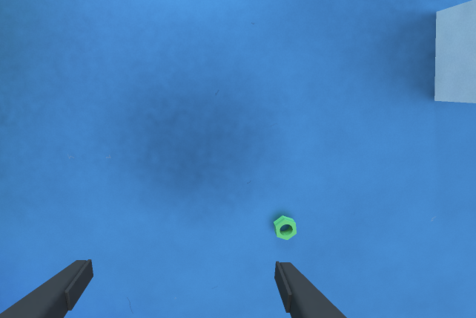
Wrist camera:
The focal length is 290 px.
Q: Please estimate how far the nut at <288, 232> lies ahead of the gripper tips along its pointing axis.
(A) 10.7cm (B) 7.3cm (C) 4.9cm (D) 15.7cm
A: B
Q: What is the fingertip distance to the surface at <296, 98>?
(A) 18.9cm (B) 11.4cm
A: B
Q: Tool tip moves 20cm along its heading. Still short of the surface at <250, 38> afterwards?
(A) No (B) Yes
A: A
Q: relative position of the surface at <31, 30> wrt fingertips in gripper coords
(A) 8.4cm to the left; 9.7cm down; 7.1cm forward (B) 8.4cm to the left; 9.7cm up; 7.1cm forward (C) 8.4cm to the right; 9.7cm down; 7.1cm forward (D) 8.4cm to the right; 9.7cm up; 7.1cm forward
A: B
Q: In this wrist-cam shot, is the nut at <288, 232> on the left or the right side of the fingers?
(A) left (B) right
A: B
